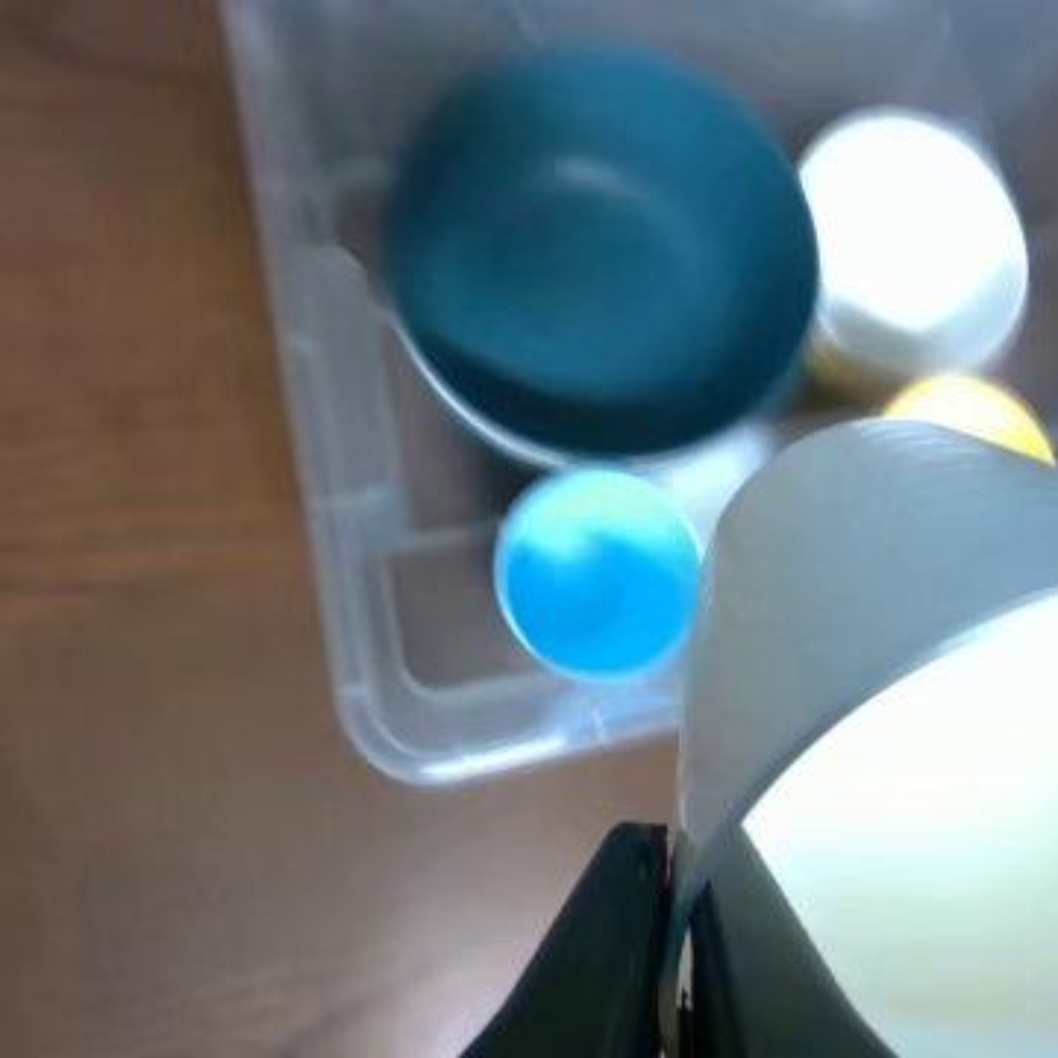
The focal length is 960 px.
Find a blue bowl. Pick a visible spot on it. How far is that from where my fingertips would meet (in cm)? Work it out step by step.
Where the fingertips would meet: pixel (645, 867), depth ≈ 9.5 cm
Blue bowl: pixel (601, 221), depth ≈ 41.7 cm
Ahead = object depth - fingertip depth = 41.7 - 9.5 = 32.2 cm
Right of the fingertips ≈ -2.3 cm
Down from the fingertips ≈ -16.8 cm
Total distance = √(ahead² + right² + down²) = √(32.2² + (-2.3)² + (-16.8)²) = 36.4 cm
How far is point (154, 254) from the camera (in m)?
0.406
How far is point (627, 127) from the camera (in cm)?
39.1
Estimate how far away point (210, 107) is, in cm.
42.0
